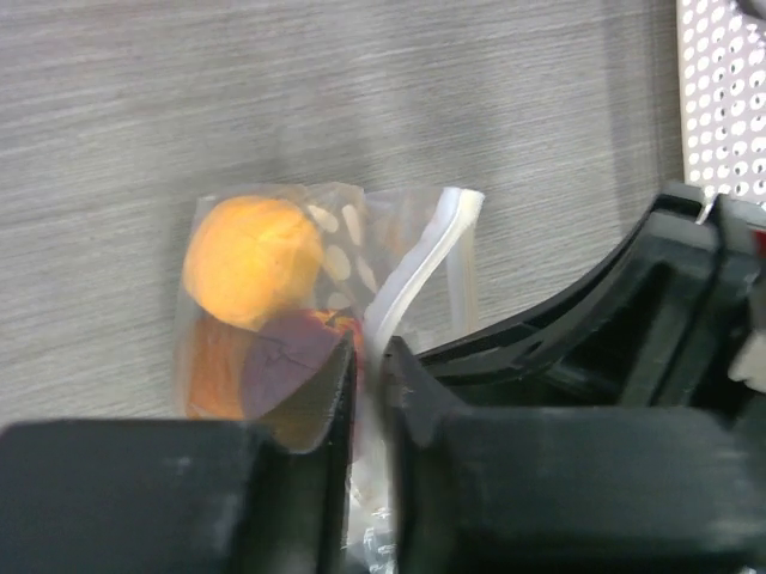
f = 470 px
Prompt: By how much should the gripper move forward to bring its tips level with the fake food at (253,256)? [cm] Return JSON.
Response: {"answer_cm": 6.1}

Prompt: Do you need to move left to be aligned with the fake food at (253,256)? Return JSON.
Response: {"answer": true}

